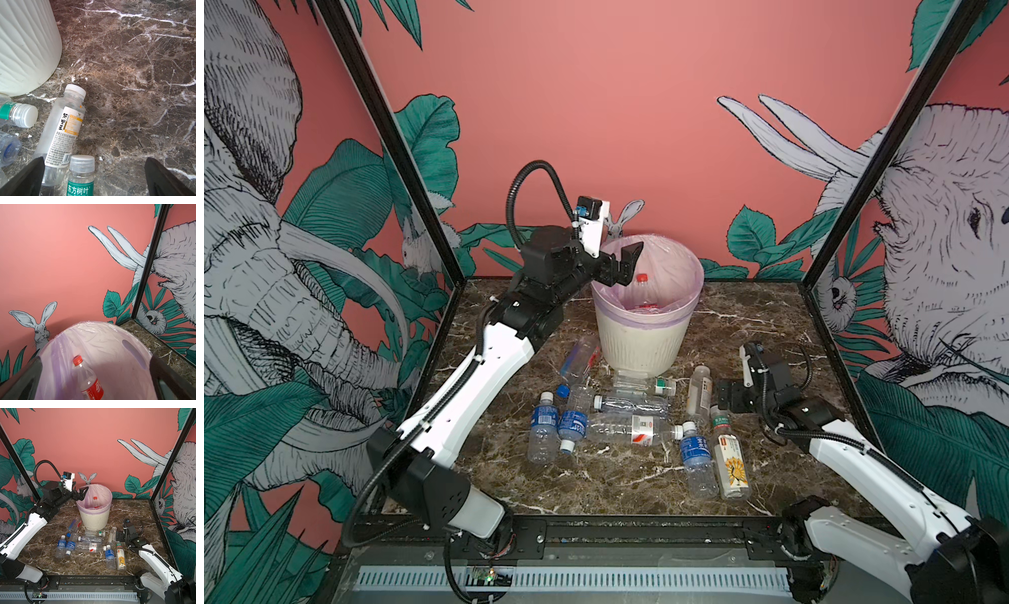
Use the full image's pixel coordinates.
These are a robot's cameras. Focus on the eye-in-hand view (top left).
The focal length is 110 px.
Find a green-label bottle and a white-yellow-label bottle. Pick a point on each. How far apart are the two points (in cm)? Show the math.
Green-label bottle: at (81, 179), depth ≈ 15.8 cm
White-yellow-label bottle: at (62, 129), depth ≈ 16.9 cm
Offset in the image plane ≈ 7.3 cm
Depth offset = 16.9 - 15.8 = 1.1 cm
Distance = √(offset in the image plane² + depth offset²) = √(7.3² + 1.1²) = 7.4 cm
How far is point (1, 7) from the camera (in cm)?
11.6
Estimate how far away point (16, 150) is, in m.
0.21
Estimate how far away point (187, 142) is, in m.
0.20
